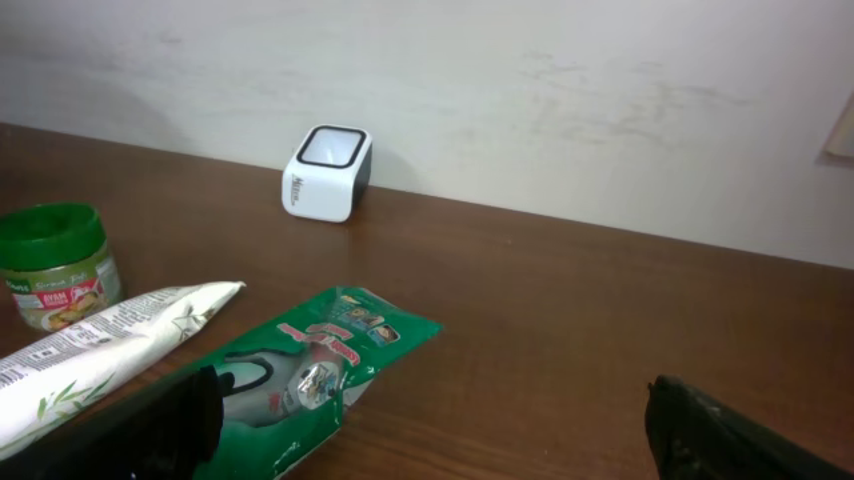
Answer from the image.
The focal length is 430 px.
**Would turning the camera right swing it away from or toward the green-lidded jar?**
away from

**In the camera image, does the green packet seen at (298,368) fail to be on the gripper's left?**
no

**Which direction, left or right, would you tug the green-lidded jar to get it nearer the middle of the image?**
right

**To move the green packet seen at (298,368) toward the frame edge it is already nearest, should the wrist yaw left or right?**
right

